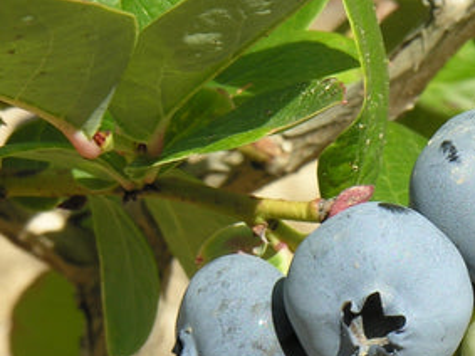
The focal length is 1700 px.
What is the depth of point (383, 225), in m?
0.139
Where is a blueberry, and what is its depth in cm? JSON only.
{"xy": [378, 296], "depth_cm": 13.8}
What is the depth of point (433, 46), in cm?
19.4
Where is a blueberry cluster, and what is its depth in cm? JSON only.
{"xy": [403, 309], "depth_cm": 13.8}
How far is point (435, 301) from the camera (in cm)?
13.9
